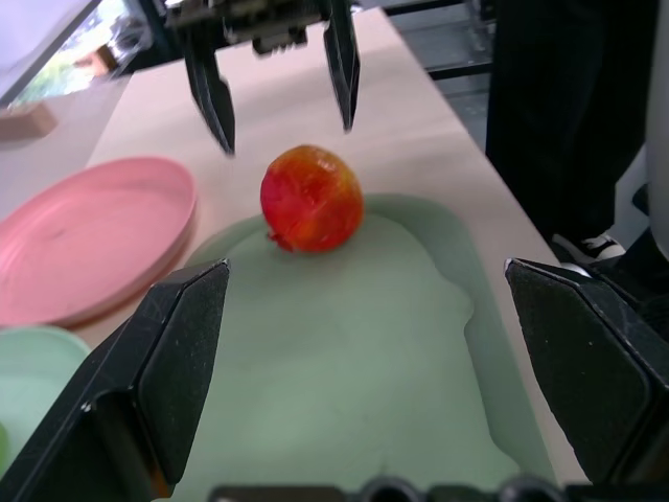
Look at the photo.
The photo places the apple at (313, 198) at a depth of 24.6 cm.
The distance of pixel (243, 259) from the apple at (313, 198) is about 7.9 cm.
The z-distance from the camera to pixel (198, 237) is 32.2 cm.
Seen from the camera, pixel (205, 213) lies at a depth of 34.4 cm.
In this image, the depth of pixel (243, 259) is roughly 29.3 cm.
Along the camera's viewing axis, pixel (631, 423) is 6.3 cm out.
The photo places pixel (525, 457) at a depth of 17.2 cm.
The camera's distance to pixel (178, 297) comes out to 7.4 cm.
